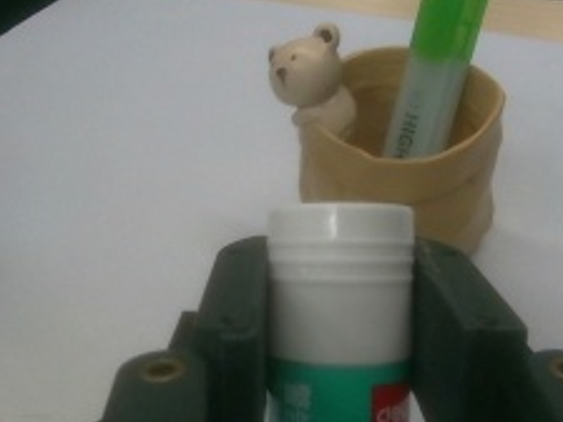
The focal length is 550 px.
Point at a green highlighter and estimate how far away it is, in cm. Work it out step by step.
Position in the image: (441, 28)
Opposite edges: (409, 40), (470, 57)
Size in the image = sqrt((470 - 409)^2 + (57 - 40)^2) = 63 px
Real size ≈ 2.3 cm
Depth = focal length * real size / size in the image = 550 * 2.3 / 63 = 20.1 cm
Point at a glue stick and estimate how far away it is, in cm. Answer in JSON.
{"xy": [338, 357], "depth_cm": 7.3}
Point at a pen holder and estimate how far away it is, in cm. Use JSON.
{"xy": [410, 169], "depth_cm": 18.5}
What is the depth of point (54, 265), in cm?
29.4
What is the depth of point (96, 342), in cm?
25.4
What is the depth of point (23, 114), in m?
0.408
